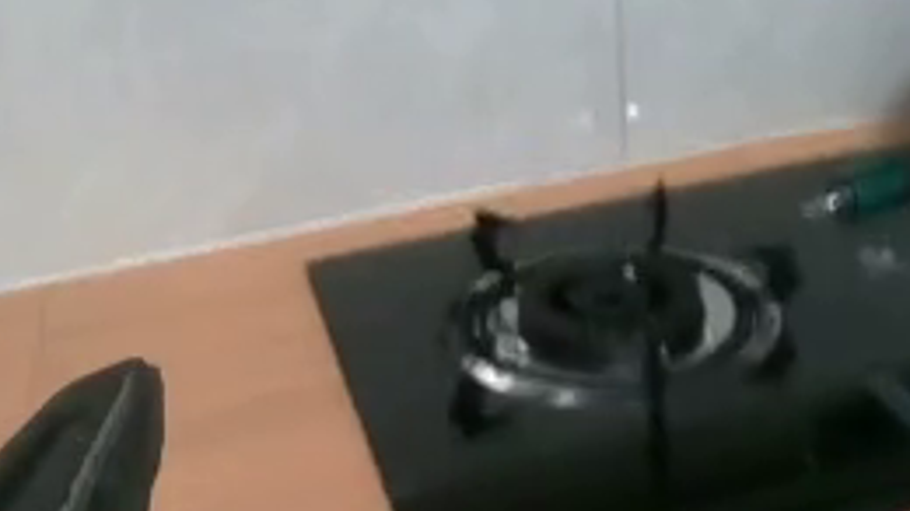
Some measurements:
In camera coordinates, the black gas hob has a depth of 684 millimeters.
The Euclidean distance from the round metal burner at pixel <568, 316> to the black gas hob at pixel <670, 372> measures 83 millimeters.
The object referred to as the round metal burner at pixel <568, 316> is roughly 204 millimeters long.
